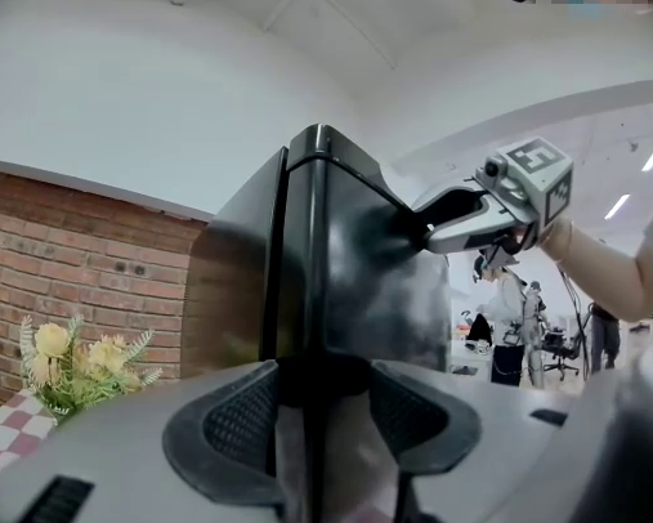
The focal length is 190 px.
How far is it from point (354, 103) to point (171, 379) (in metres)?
2.424

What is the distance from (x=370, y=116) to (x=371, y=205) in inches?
75.05

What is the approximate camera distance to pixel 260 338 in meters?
0.112

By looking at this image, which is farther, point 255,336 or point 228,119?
point 228,119

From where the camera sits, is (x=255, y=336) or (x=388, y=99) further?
(x=388, y=99)

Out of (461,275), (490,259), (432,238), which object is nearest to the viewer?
(432,238)

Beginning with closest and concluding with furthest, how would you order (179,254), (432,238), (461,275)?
1. (432,238)
2. (179,254)
3. (461,275)

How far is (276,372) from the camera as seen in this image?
100 millimetres

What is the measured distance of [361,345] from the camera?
0.111 meters

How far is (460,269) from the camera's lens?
11.864 ft

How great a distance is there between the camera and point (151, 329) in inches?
20.80

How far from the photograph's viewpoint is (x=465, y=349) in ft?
4.316

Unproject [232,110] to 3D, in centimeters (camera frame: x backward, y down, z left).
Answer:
(-73.0, -71.7, 44.2)

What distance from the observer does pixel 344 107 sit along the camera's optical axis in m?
1.448

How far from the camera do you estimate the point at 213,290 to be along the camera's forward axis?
178 millimetres

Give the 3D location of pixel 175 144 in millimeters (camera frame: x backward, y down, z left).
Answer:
(-557, -440, 563)

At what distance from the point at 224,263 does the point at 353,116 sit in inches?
75.54

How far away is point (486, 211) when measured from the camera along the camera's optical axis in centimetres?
17.4

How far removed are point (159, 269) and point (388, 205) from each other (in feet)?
2.608

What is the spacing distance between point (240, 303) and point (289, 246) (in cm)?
6.0

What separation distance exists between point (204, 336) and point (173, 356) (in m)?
0.635

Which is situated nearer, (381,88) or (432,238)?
(432,238)

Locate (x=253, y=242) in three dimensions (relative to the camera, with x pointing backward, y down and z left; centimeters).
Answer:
(-13.5, -1.4, 5.3)
